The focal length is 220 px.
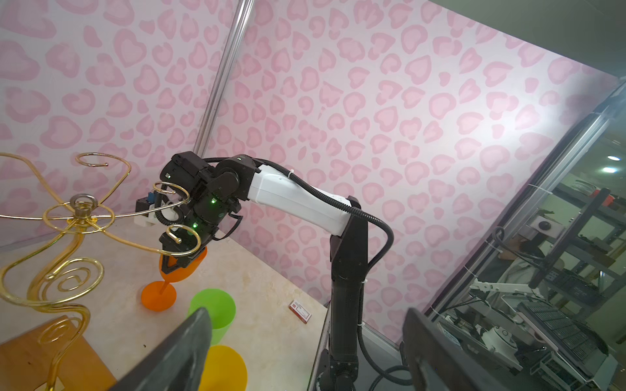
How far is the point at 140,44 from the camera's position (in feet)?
1.762

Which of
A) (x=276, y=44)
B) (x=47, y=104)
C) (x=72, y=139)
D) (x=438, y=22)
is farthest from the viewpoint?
(x=276, y=44)

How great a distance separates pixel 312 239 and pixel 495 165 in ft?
1.998

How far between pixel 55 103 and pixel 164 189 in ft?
1.084

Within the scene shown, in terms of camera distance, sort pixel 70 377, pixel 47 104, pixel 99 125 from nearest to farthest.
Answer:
pixel 70 377 < pixel 47 104 < pixel 99 125

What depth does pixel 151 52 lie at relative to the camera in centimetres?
56.7

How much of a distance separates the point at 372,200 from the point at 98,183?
82.1 centimetres

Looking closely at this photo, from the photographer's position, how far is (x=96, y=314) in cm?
45.1

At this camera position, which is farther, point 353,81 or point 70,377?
point 353,81

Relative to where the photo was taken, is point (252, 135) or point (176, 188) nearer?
point (176, 188)

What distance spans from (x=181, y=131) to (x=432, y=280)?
99.0 centimetres

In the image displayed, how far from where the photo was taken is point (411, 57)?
654 mm

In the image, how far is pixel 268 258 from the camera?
0.901 meters

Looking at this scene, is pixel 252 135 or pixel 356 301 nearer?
pixel 356 301

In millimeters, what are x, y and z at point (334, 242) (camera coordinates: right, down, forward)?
(52, 77, 388)

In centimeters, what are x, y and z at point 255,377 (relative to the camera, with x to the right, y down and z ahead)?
(-11.0, 38.6, 49.7)

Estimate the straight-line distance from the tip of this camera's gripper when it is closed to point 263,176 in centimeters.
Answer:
28.9

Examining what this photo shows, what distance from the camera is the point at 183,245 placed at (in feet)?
1.311

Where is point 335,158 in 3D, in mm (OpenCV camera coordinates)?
(107, -120, 765)

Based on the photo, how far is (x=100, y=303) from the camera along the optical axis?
47.0cm

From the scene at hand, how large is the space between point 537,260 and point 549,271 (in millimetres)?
64

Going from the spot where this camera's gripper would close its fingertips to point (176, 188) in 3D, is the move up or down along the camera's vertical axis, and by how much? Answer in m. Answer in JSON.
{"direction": "up", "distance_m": 0.062}

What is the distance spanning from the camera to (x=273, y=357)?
55.3 centimetres

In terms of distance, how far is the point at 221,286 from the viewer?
0.657m

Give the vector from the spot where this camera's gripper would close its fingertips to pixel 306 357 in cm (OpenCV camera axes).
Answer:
(0.7, 36.1, 50.2)

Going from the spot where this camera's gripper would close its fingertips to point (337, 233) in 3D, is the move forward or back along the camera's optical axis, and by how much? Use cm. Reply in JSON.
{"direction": "forward", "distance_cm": 27.9}

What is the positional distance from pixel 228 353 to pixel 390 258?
59.0 cm
